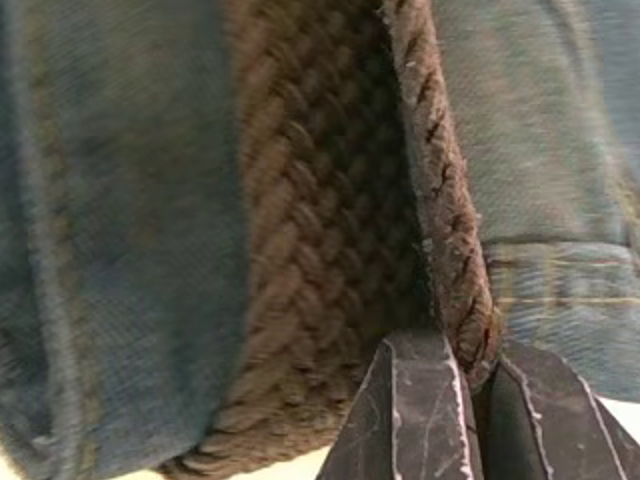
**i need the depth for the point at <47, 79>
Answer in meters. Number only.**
0.114

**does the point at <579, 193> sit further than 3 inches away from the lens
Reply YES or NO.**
YES

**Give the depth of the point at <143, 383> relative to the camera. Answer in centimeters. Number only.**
11.2

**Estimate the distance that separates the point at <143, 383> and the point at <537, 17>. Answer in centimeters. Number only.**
9.7

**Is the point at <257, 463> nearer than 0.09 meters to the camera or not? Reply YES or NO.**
NO

